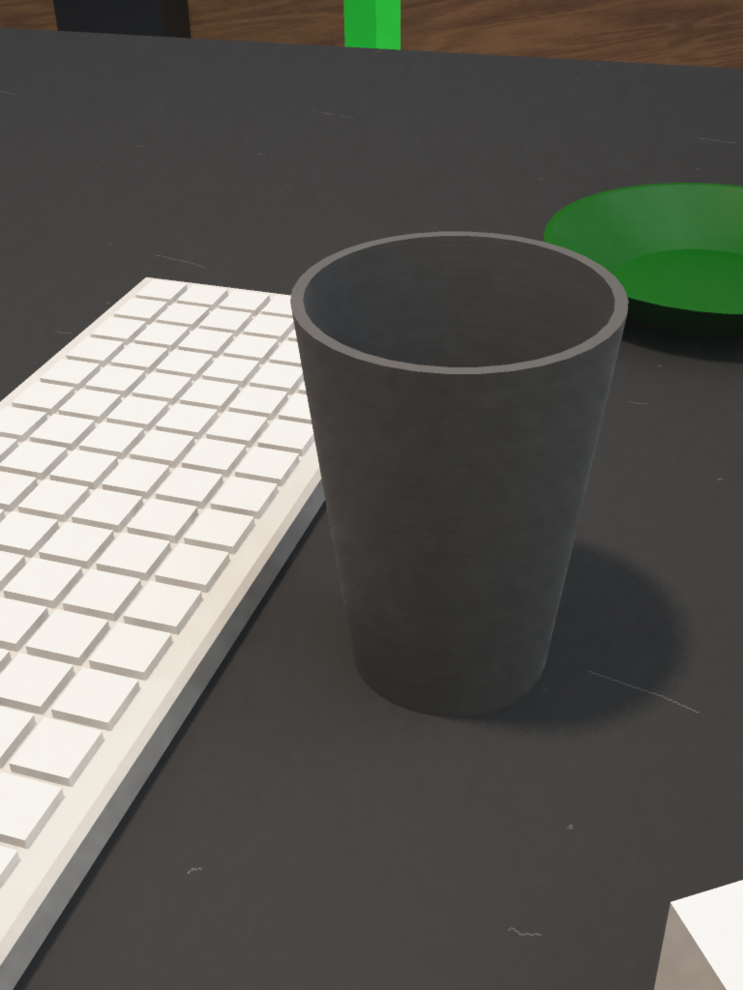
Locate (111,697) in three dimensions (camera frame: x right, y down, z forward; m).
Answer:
(-0.065, 0.051, 0.303)

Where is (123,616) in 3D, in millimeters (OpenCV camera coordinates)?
(-69, 34, 334)

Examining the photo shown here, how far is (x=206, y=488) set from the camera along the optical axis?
381 mm

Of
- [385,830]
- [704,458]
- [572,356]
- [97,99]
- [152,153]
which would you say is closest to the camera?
[572,356]

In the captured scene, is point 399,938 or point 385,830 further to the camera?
point 385,830

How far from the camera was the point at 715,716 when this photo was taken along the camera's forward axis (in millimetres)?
317

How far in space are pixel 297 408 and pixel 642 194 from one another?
24.7cm

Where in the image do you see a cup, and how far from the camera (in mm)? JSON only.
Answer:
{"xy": [455, 450], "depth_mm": 261}

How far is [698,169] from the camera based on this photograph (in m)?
0.671

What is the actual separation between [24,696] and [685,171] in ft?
1.657

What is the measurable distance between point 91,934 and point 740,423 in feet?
0.957

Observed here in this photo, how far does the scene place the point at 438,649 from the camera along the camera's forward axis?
11.91 inches

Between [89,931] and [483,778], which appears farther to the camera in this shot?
[483,778]

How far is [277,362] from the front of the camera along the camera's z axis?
1.488 feet

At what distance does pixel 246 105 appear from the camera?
2.585 ft

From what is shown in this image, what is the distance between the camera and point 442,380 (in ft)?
0.819

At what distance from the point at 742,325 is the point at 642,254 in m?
0.097

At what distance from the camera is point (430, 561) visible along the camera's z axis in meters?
0.283
